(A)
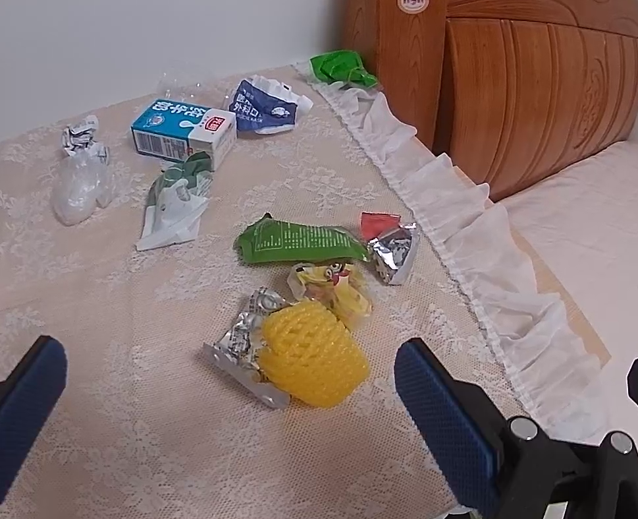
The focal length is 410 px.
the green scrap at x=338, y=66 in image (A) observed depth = 54 cm
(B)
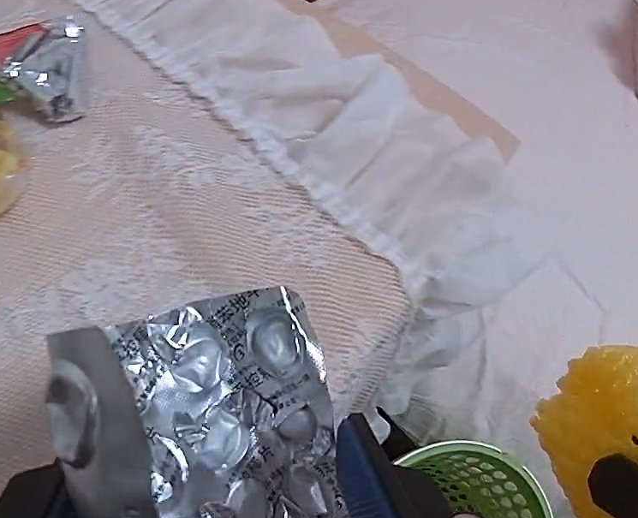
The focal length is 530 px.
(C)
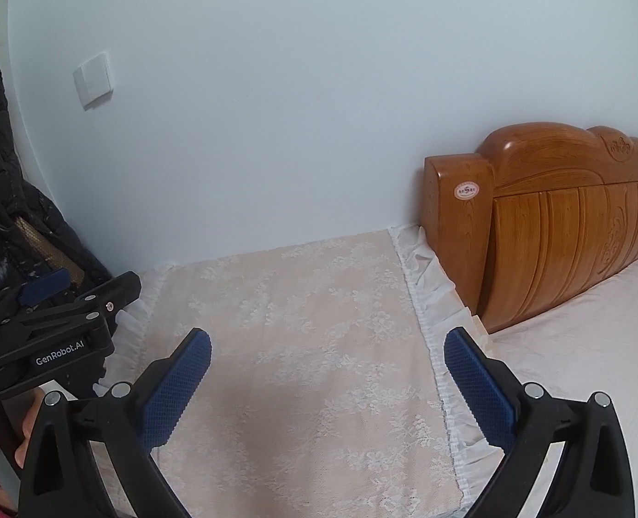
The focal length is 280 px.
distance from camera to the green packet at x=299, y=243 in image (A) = 34 cm
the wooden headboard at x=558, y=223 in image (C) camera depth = 53 cm
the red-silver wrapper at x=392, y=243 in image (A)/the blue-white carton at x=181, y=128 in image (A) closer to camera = The red-silver wrapper
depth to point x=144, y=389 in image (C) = 7 cm
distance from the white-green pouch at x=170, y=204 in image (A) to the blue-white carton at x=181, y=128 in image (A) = 11 cm
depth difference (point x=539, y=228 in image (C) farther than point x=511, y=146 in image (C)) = 7 cm
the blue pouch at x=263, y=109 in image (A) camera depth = 44 cm
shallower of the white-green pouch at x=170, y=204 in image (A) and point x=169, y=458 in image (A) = Point x=169, y=458 in image (A)
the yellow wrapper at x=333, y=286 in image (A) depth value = 32 cm
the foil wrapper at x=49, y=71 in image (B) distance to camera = 23 cm
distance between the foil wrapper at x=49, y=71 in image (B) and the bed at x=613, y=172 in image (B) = 90 cm
